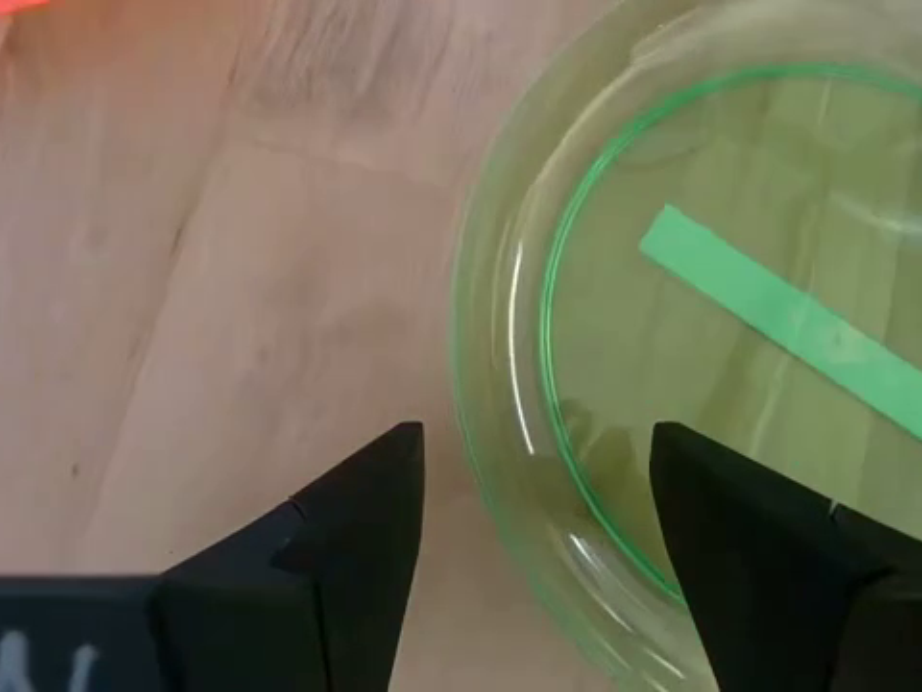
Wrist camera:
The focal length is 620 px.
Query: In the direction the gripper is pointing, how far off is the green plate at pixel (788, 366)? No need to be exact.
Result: Only counting the approach direction, the green plate at pixel (788, 366) is forward of the fingertip plane by 0.02 metres.
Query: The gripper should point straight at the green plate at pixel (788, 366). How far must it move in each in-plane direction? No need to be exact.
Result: The sideways and vertical offset from the gripper's axis to the green plate at pixel (788, 366) is 0.05 metres to the right and 0.01 metres up.
